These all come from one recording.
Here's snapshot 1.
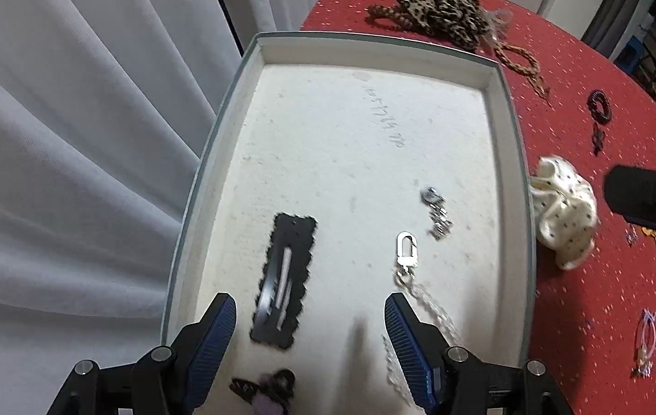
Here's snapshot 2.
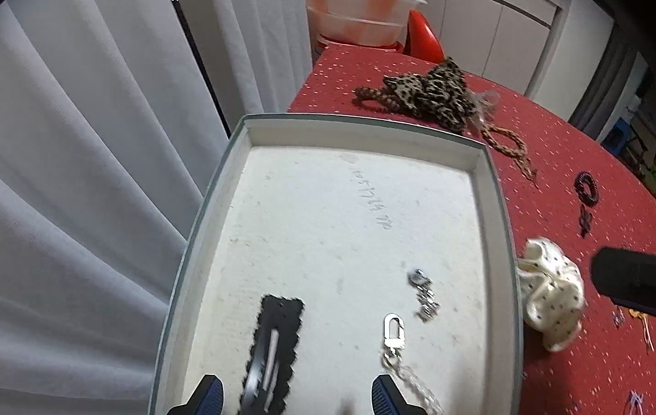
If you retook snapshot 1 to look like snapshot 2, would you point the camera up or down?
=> up
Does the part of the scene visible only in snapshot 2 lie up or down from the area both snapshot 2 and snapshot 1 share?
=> up
